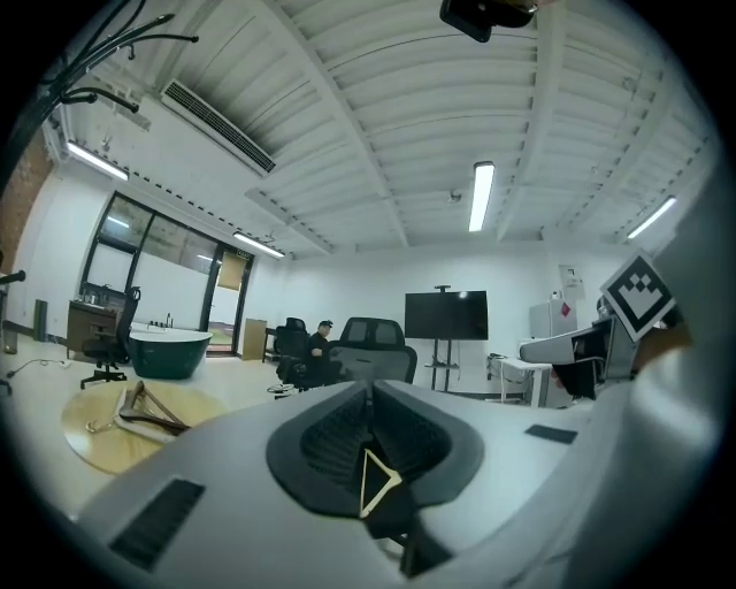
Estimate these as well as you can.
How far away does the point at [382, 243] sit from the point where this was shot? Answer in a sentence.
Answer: The distance between the lens and the point at [382, 243] is 4.10 m.
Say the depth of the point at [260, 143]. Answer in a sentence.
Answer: Judging by eye, the point at [260, 143] is 1.66 m from the camera.
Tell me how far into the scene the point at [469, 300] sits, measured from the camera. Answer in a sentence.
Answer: Judging by eye, the point at [469, 300] is 2.57 m from the camera.
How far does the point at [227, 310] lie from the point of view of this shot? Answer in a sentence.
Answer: The image puts the point at [227, 310] at a depth of 4.03 m.
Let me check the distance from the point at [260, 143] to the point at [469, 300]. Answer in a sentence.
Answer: Measured in 3D, the distance from the point at [260, 143] to the point at [469, 300] is 3.84 m.
